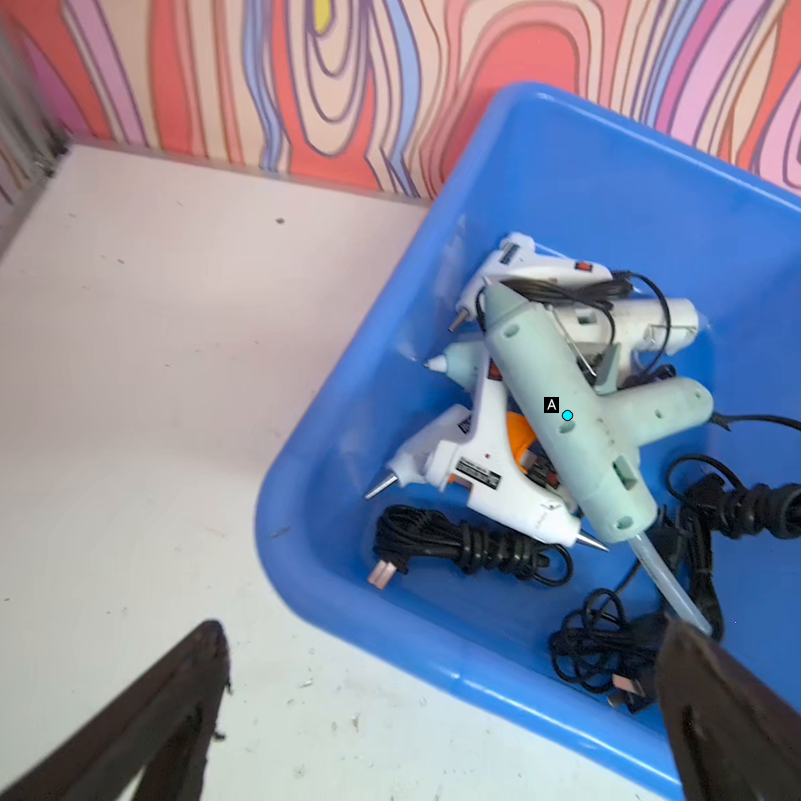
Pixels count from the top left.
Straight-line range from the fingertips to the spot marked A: 19cm.
